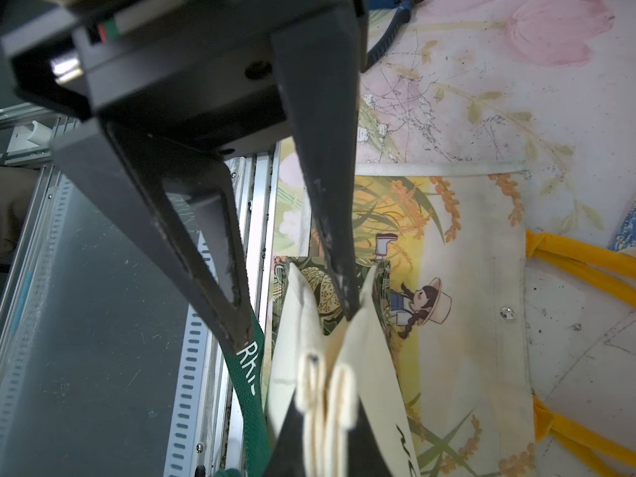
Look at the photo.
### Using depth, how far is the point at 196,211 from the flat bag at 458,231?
about 11.0 inches

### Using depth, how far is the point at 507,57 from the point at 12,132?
about 41.5 inches

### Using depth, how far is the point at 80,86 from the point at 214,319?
about 3.1 inches

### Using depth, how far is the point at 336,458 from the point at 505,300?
about 11.3 inches

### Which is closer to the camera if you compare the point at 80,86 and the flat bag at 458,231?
the point at 80,86

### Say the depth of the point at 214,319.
about 3.6 inches

